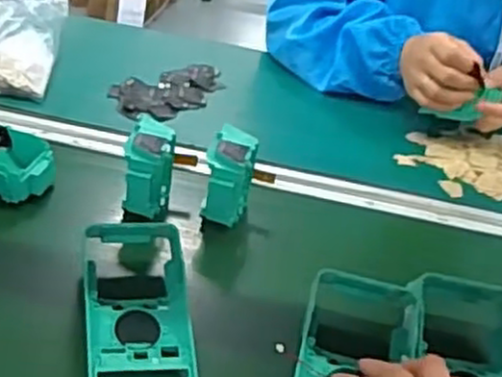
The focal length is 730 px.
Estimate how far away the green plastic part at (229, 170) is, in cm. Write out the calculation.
Opposite edges: (236, 128), (221, 227)
True span ≈ 9.7 cm
Span in the image = √((236 − 221)² + (227 − 128)²) = 100 px
Distance = focal length × true span ÷ span in the image = 730 × 9.7 ÷ 100 = 70.8 cm
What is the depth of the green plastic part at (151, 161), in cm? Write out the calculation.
Opposite edges: (147, 115), (138, 220)
True span ≈ 10.2 cm
Span in the image = √((147 − 138)² + (220 − 115)²) = 105 px
Distance = focal length × true span ÷ span in the image = 730 × 10.2 ÷ 105 = 70.9 cm
